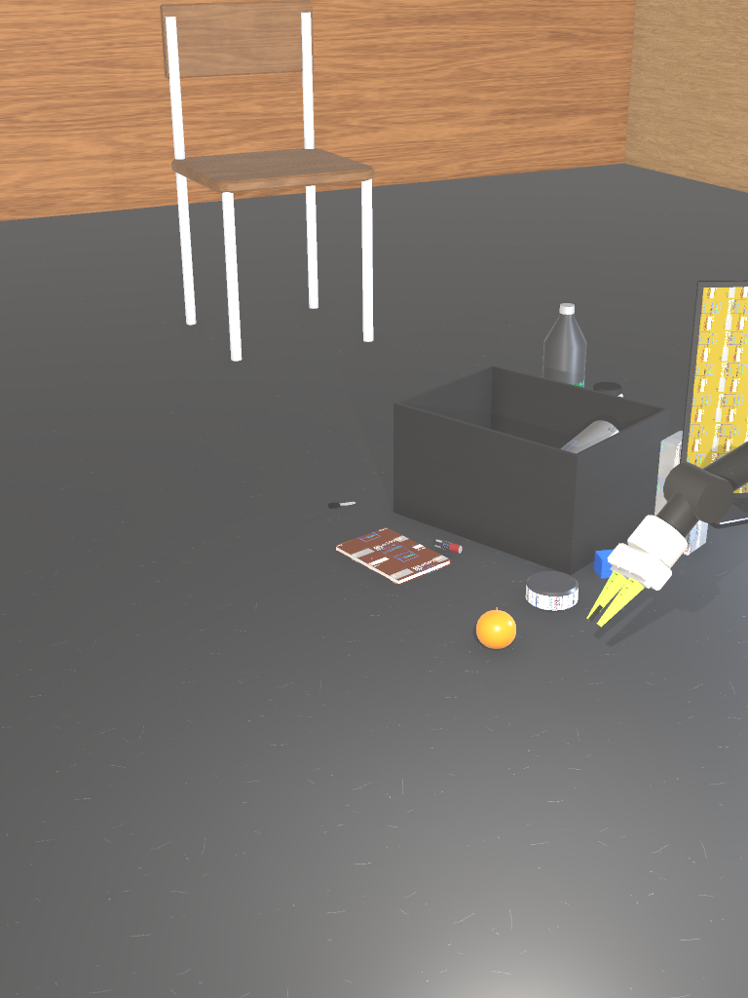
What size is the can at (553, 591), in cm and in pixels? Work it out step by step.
Actual size ≈ 8.3 cm
Edge pixels: (526, 591), (578, 591)
Apparent size = 578 - 526 = 52 px
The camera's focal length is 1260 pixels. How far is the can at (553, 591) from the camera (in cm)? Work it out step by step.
Distance from the camera = focal length * actual size / apparent size = 1260 * 8.3 / 52 = 201.1 cm
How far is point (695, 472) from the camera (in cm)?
180.5
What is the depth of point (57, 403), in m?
2.990
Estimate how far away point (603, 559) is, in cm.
213.3
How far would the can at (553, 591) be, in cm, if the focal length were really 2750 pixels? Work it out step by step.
Distance from the camera = focal length * actual size / apparent size = 2750 * 8.3 / 52 = 438.9 cm
